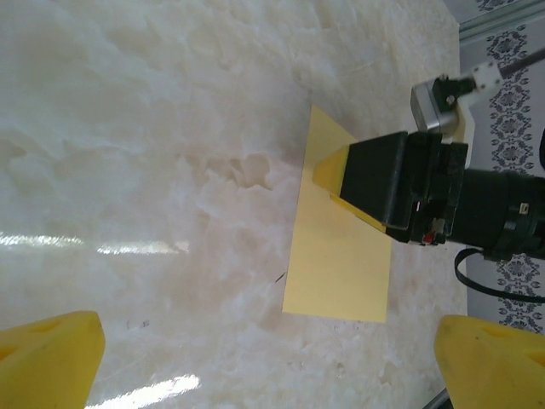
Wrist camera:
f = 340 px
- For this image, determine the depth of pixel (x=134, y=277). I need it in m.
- It's about 0.186 meters away.
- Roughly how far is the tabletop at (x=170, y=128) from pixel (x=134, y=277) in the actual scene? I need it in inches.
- The distance is about 3.6 inches.
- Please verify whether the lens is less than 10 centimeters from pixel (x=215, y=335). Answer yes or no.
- no
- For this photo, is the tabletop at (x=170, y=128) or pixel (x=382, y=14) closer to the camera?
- It looks like the tabletop at (x=170, y=128) is nearer.
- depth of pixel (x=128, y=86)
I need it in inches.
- 7.4 inches from the camera.
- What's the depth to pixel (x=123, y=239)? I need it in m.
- It's roughly 0.183 meters from the lens.
